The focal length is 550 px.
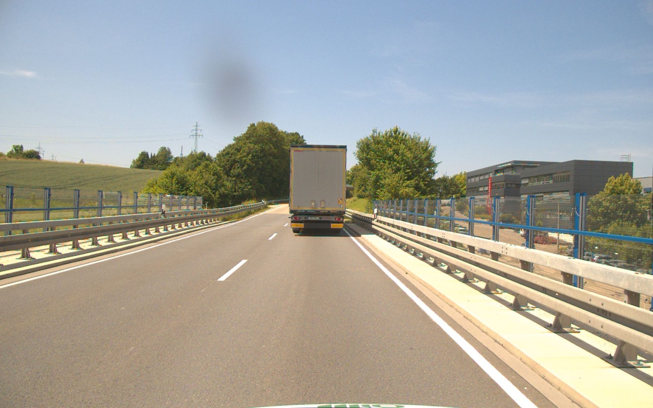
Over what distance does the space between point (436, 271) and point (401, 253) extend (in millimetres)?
4260

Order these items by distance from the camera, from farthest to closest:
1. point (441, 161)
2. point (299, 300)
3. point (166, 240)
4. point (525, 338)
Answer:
point (441, 161) > point (166, 240) > point (299, 300) > point (525, 338)

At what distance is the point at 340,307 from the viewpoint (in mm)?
7992

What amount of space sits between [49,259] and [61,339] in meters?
7.90

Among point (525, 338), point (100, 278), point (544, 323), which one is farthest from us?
point (100, 278)

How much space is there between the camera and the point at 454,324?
271 inches

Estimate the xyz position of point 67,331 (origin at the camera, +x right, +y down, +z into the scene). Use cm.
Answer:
(-308, 145, 638)

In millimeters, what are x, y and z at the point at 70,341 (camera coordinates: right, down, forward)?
(-2768, 1427, 5815)

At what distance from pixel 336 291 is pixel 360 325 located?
2.55m

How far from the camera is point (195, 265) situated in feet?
42.8

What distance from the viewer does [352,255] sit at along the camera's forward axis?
16203 mm

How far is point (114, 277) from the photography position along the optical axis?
35.3ft

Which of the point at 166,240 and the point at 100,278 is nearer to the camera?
the point at 100,278

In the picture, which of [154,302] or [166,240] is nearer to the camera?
[154,302]

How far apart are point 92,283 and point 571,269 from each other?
792 centimetres

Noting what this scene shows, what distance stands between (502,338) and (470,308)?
143 cm

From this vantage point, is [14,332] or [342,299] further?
[342,299]

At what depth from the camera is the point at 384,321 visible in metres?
7.08

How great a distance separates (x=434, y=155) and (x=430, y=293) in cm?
5224

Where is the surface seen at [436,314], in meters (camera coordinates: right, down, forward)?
(1.44, 1.49, 7.58)

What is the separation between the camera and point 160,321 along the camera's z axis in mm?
6876

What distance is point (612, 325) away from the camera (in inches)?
192

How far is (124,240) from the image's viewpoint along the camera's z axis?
18765 mm
